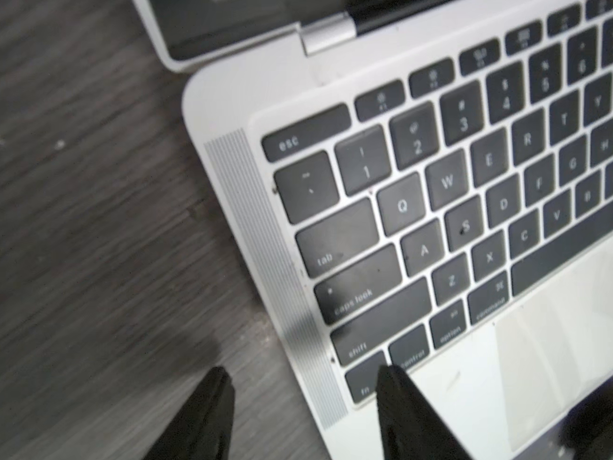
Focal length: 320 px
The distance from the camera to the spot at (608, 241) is 16 centimeters.
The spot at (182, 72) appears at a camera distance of 7 centimeters.
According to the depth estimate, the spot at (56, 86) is 7 centimeters from the camera.
